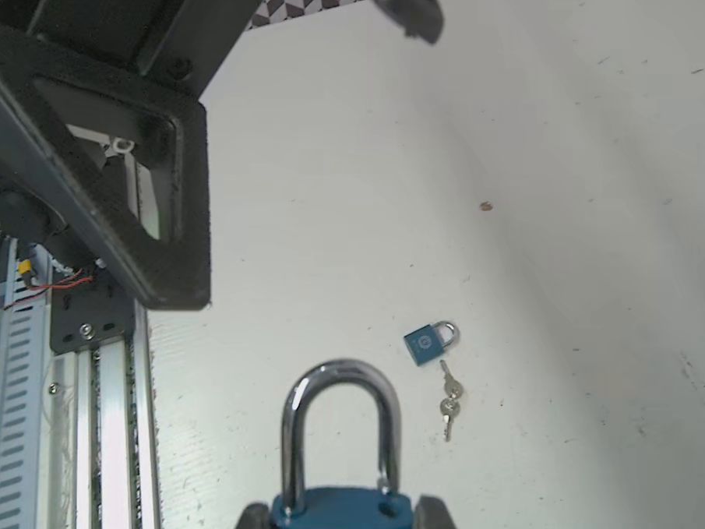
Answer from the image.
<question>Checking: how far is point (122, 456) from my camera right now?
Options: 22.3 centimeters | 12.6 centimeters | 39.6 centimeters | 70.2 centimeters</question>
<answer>39.6 centimeters</answer>
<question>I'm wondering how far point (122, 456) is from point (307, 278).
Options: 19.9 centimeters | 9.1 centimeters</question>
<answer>19.9 centimeters</answer>
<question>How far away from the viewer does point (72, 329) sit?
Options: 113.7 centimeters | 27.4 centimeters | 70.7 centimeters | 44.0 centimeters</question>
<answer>44.0 centimeters</answer>
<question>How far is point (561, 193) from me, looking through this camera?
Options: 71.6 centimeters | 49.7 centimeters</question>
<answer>49.7 centimeters</answer>
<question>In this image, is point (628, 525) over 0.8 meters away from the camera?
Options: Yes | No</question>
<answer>No</answer>
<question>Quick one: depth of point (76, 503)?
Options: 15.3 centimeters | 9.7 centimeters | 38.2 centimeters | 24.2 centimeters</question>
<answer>38.2 centimeters</answer>
